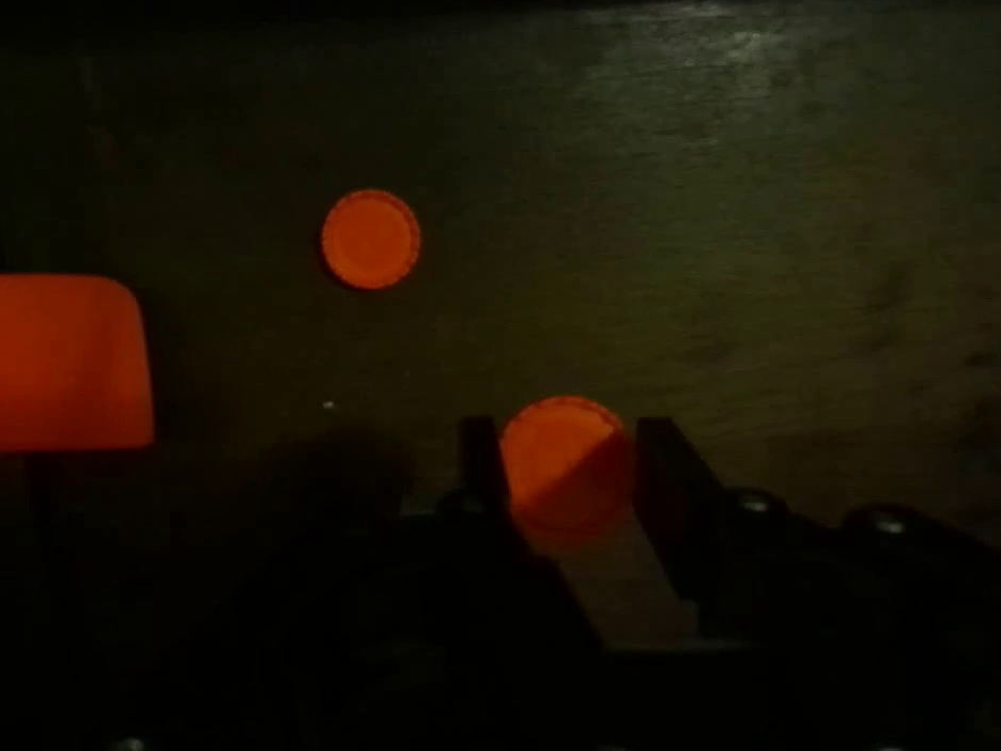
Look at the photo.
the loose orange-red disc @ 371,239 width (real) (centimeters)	3
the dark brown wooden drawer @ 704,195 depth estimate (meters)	0.26
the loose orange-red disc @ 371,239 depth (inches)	10
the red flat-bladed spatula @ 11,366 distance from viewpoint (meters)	0.25
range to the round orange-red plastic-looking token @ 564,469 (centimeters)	18
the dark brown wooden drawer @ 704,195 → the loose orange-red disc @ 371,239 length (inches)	4
